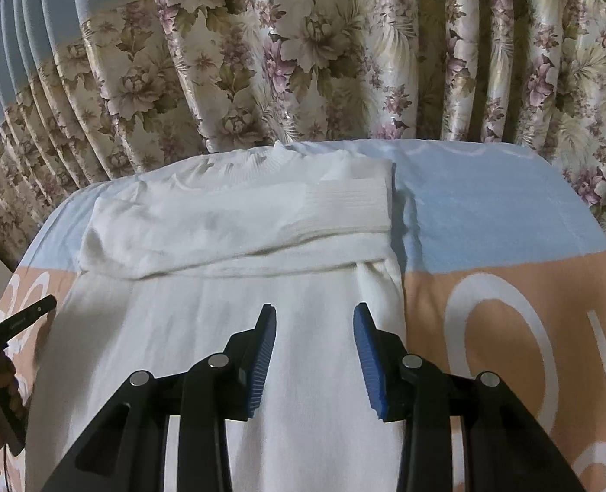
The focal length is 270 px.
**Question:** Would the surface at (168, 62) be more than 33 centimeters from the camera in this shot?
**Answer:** yep

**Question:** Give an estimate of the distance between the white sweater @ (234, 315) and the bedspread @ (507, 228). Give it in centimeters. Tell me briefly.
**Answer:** About 27.0 centimeters apart.

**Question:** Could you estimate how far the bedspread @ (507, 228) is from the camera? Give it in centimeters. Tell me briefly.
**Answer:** About 21.3 centimeters from the camera.

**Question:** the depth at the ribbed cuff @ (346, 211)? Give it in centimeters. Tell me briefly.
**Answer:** I'd estimate 23.4 centimeters.

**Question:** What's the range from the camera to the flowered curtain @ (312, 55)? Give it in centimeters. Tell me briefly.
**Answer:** It's 40.8 centimeters away.

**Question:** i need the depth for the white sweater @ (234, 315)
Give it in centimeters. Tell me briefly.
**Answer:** That's 19.9 centimeters.

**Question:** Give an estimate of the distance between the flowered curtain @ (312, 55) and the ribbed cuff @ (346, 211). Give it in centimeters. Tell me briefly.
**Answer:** approx 36.8 centimeters

